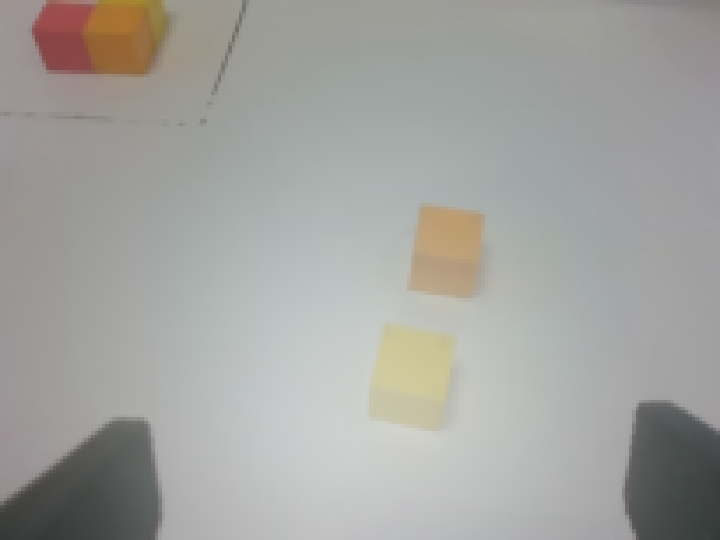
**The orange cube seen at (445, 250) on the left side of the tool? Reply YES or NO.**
NO.

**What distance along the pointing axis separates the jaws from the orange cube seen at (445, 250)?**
Looks like 0.287 m.

